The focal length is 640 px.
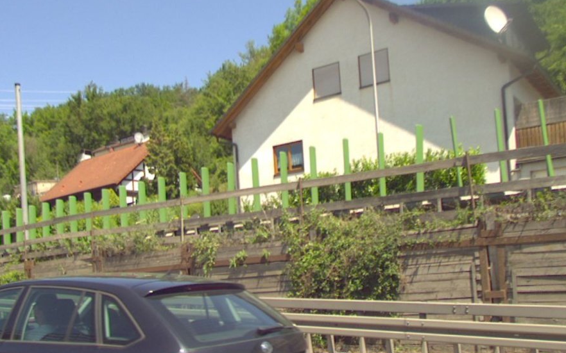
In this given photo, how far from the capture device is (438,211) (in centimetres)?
1073

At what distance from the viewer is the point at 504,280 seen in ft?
32.4

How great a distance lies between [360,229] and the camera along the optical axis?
37.3 feet

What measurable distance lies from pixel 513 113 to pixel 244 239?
13.9m

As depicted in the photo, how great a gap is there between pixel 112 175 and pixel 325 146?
82.6 ft

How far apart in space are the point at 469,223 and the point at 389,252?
1274 mm

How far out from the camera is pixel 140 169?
155 feet

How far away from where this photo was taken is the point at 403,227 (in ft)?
35.5

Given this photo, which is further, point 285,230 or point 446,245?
point 285,230

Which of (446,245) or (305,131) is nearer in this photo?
(446,245)

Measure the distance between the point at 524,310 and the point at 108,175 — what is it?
137 feet

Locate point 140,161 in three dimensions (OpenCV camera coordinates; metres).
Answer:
(-10.64, -1.09, 47.07)

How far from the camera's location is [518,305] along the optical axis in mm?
9694

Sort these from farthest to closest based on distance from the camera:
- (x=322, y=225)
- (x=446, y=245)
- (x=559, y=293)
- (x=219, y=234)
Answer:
(x=219, y=234)
(x=322, y=225)
(x=446, y=245)
(x=559, y=293)

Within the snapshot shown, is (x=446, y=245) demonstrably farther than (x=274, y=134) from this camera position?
No

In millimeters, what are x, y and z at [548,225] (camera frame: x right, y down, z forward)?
(3760, 710, 9709)

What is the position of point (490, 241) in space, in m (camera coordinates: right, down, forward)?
(3.10, 0.99, 10.10)

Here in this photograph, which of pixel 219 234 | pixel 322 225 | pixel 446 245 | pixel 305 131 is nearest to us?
pixel 446 245

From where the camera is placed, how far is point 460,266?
33.9 feet

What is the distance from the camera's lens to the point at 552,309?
8540 millimetres

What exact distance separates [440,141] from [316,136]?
5014 mm

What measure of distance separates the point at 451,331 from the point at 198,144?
64.8 meters

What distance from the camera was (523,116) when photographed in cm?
2325
